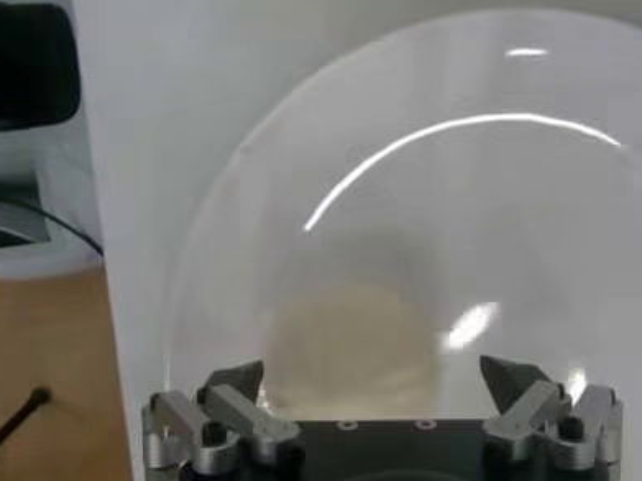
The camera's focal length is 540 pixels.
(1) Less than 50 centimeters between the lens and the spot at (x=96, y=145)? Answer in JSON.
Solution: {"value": true}
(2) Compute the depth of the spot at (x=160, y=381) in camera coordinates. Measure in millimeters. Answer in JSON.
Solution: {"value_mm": 274}
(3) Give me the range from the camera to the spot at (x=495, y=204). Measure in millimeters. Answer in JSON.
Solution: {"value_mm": 250}
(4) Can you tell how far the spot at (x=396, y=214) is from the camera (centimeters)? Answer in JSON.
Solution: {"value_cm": 25.4}
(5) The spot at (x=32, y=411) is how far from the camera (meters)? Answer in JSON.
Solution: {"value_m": 1.016}
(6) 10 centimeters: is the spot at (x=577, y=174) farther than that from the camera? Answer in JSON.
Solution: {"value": true}
